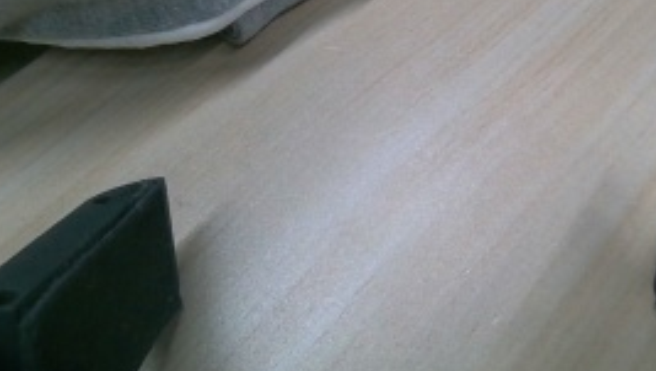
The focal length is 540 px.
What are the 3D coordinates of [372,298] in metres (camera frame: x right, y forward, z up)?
(0.008, 0.100, -0.021)

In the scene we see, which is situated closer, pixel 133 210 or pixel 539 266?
pixel 133 210

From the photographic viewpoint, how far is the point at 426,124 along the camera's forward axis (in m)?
0.116

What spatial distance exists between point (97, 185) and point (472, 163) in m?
0.079

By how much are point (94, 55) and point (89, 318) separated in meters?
0.081

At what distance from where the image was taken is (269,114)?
0.390ft

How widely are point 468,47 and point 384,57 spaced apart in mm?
20

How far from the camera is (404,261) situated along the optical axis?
0.103 meters

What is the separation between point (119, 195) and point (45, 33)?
0.163ft

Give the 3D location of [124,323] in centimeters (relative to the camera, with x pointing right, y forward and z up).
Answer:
(-2.7, 7.4, -1.8)

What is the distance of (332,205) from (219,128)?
3.1 cm

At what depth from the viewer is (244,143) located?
116 millimetres

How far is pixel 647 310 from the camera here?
96 millimetres

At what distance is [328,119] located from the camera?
0.117 m

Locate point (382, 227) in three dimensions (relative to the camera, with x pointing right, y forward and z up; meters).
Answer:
(0.011, 0.106, -0.008)

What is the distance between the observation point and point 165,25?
0.371ft

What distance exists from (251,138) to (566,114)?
0.070m

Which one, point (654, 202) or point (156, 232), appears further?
point (654, 202)

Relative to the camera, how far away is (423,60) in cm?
12.3

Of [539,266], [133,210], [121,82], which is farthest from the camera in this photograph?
[121,82]

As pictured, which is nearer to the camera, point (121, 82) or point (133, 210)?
point (133, 210)

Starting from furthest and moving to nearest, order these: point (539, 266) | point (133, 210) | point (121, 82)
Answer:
point (121, 82) > point (539, 266) > point (133, 210)

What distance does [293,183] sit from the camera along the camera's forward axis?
0.365 ft
